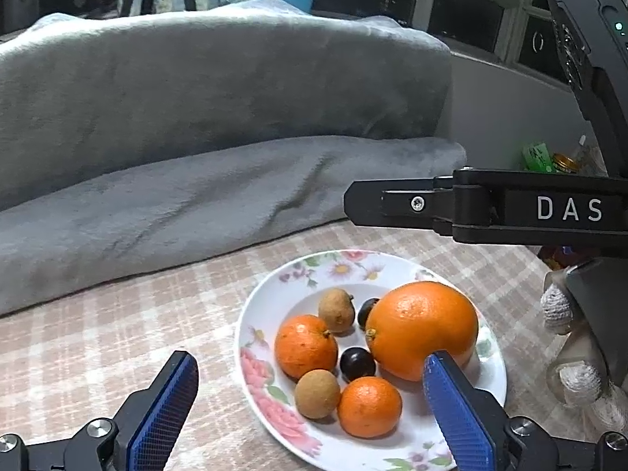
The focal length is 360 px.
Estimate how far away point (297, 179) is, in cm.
32.8
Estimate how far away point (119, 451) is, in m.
0.067
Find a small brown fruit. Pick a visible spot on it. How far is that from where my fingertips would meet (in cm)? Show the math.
Where the fingertips would meet: at (310, 353), depth ≈ 13.1 cm
Small brown fruit: at (335, 308), depth ≈ 23.9 cm
Ahead = object depth - fingertip depth = 23.9 - 13.1 = 10.8 cm
Right of the fingertips ≈ 1.7 cm
Down from the fingertips ≈ -0.3 cm
Distance = √(ahead² + right² + down²) = √(10.8² + 1.7² + (-0.3)²) = 10.9 cm
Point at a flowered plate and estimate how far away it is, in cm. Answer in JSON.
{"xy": [412, 453], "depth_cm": 16.9}
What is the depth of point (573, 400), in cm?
10.8
